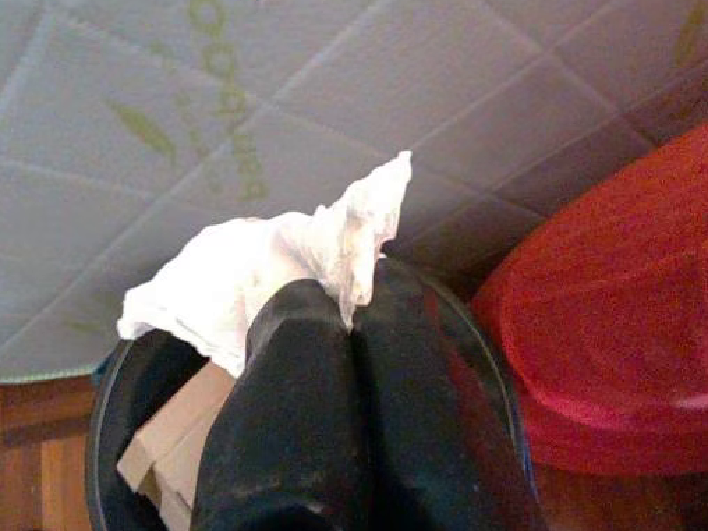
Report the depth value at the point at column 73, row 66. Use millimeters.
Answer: 257 millimeters.
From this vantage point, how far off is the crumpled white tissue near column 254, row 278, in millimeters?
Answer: 116 millimeters.
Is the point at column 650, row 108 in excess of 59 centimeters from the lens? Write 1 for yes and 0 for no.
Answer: 0
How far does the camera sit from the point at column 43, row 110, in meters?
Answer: 0.28 meters.
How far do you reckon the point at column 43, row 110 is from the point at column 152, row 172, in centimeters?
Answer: 8 centimeters.
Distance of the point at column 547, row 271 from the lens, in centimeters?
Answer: 37 centimeters.
